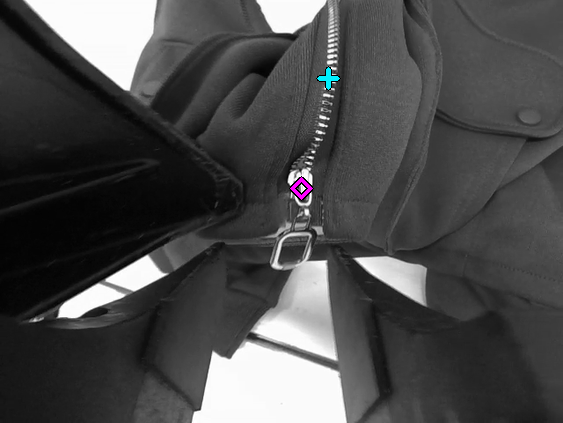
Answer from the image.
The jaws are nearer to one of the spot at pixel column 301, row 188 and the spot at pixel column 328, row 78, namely the spot at pixel column 301, row 188.
